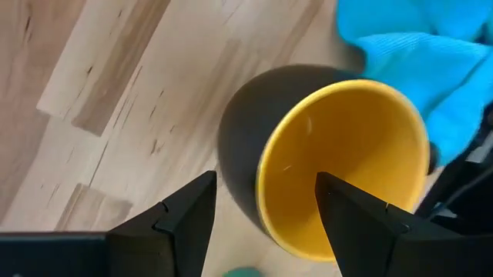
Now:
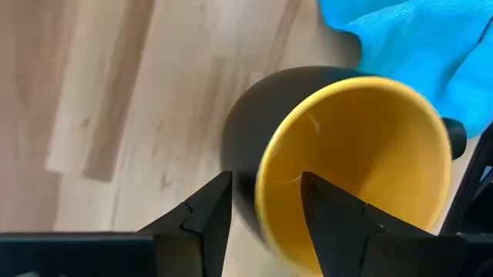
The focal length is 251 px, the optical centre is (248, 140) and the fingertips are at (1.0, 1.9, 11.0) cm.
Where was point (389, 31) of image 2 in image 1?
[393, 53]
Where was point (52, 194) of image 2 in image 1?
[37, 134]
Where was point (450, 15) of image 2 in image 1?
[445, 53]
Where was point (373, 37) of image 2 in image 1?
[378, 55]
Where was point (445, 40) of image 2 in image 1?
[437, 74]
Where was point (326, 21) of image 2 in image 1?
[339, 31]
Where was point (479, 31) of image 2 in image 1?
[465, 73]
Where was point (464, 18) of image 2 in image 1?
[456, 59]
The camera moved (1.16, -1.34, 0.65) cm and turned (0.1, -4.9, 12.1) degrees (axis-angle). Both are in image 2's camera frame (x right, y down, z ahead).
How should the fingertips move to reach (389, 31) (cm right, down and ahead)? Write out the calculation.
Same point in image 1: (393, 53)
Lens distortion: small
Without the rotation = (393, 53) rotated by (-0.1, 4.9, -12.1) degrees = (400, 17)
Disparity in y = 17 - 31 = -14 px
Pixels from centre = 17 - 140 = -123 px
Depth = (focal length · move down - pixels from centre · move ahead) / disparity = (251 · (-1.34) - (-123) · 0.65) / (-14) = (-336.34 - (-79.95)) / (-14) = -256.39 / (-14) = 18.3 cm
Right of the camera ≈ 10.5 cm
Down from the camera ≈ -8.1 cm
From the fingertips = (right, down, depth) - fingertips = (10.5, -8.1, 18.3) - (1.0, 1.9, 11.0) = (9.5, -10.0, 7.3) cm
If I closed now, would that point be between the fingertips? no
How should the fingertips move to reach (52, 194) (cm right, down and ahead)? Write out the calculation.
Same point in image 1: (37, 134)
Lens distortion: small
Without the rotation = (37, 134) rotated by (-0.1, 4.9, -12.1) degrees = (74, 174)
Disparity in x = 74 - 52 = 22 px
Pixels from centre = 74 - 248 = -174 px
Depth = (focal length · move right - pixels from centre · move ahead) / disparity = (251 · 1.16 - (-174) · 0.65) / 22 = (291.16 - (-113.1)) / 22 = 404.26 / 22 = 18.4 cm
Right of the camera ≈ -14.6 cm
Down from the camera ≈ 4.0 cm
From the fingertips = (right, down, depth) - fingertips = (-14.6, 4.0, 18.4) - (1.0, 1.9, 11.0) = (-15.6, 2.1, 7.4) cm
If I closed now, would that point be between the fingertips? no
